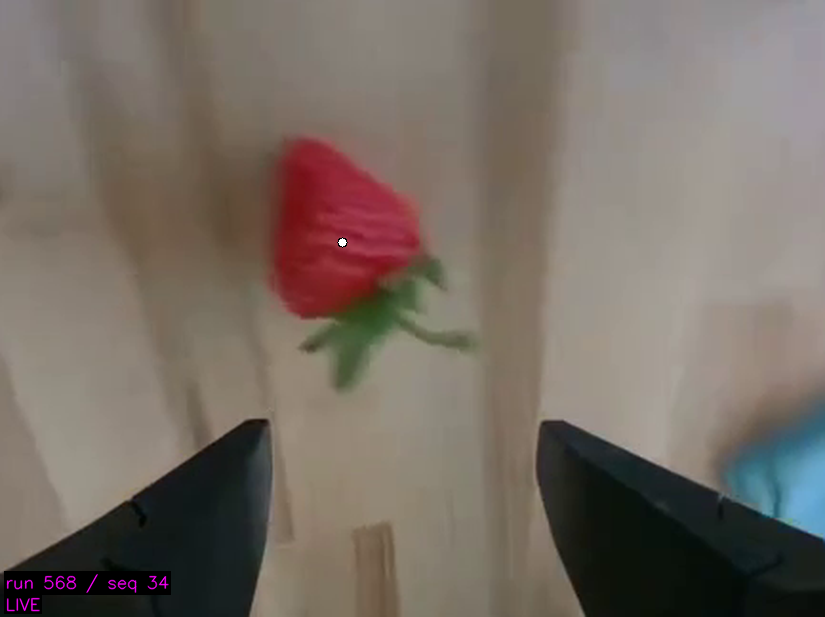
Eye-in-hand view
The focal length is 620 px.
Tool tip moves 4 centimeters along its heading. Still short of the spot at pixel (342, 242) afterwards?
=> No.
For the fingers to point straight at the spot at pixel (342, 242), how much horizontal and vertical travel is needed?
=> I'd say 1.5 centimeters to the left and 3.0 centimeters up.
